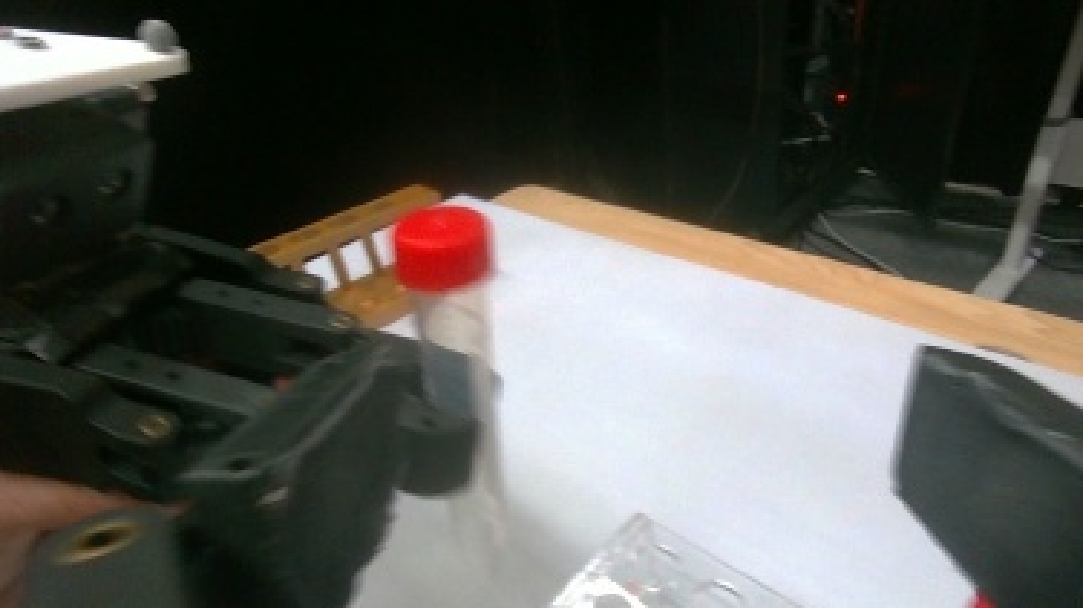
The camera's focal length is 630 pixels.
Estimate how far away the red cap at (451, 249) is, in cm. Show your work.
True size ≈ 1.9 cm
Edge pixels: (396, 249), (488, 249)
Size in pixels = 488 − 396 = 92 px
Distance from the camera = focal length × true size ÷ size in pixels = 630 × 1.9 ÷ 92 = 13.0 cm
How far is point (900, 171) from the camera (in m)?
1.760
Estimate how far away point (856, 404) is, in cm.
36.3
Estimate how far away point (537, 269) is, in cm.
54.8
